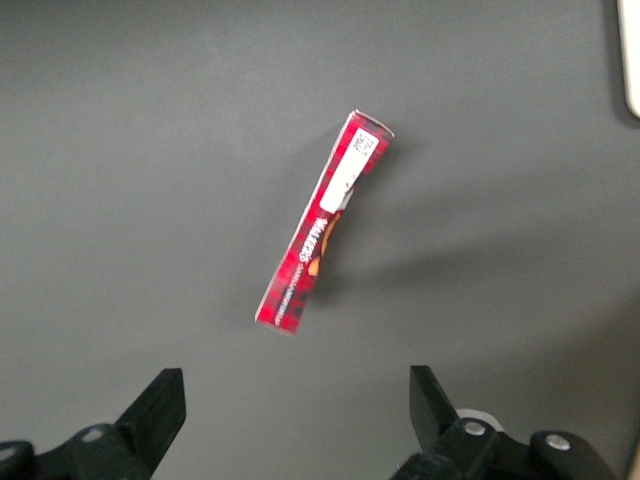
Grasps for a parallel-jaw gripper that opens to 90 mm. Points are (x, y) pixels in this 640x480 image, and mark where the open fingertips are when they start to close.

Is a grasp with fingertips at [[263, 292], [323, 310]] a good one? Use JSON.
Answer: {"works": false, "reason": "off_balance"}

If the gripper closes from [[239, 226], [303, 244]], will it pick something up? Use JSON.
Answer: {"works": false, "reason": "finger_hits_object"}

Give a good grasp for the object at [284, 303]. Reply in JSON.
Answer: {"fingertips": [[292, 213], [341, 237]]}

